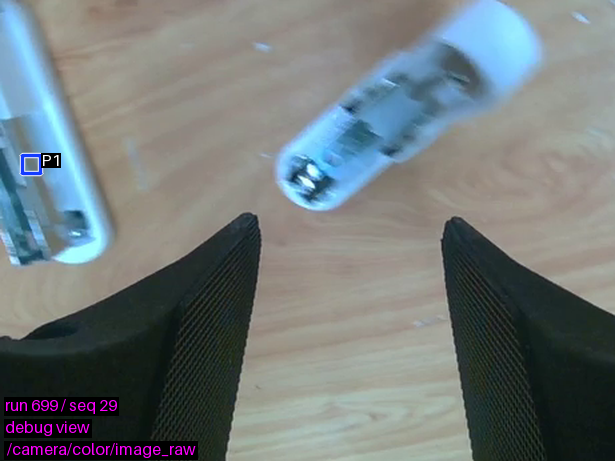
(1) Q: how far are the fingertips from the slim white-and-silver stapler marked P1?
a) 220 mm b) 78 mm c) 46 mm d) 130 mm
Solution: d
